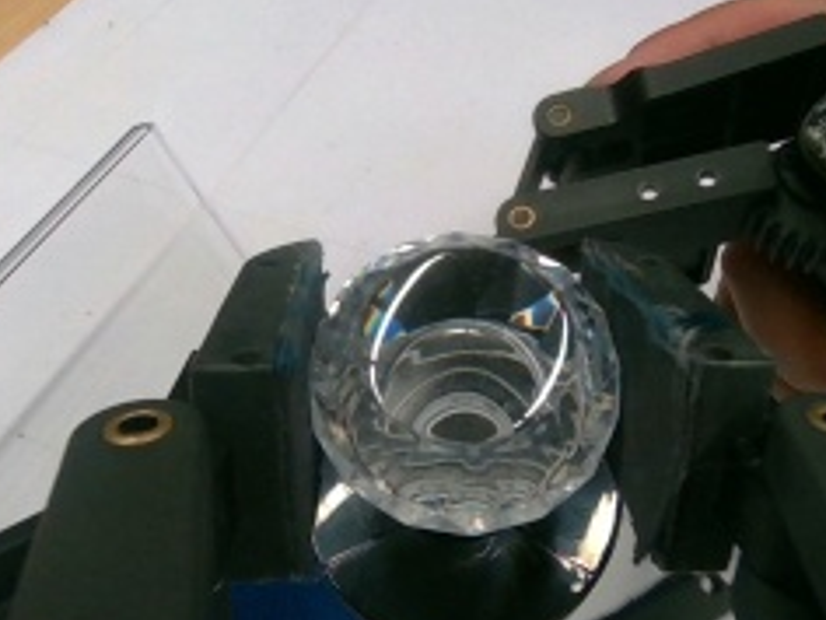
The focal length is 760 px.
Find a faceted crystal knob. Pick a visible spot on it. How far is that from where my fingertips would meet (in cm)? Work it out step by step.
Where the fingertips would meet: at (447, 321), depth ≈ 10.8 cm
Faceted crystal knob: at (467, 362), depth ≈ 10.0 cm
Ahead = object depth - fingertip depth = 10.0 - 10.8 = -0.8 cm
Right of the fingertips ≈ 0.2 cm
Down from the fingertips ≈ 0.6 cm
Distance = sqrt(ahead^2 + right^2 + down^2) = sqrt((-0.8)^2 + 0.2^2 + 0.6^2) = 1.0 cm
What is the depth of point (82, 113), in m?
0.35
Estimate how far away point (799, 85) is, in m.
0.14
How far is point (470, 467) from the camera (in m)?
0.09
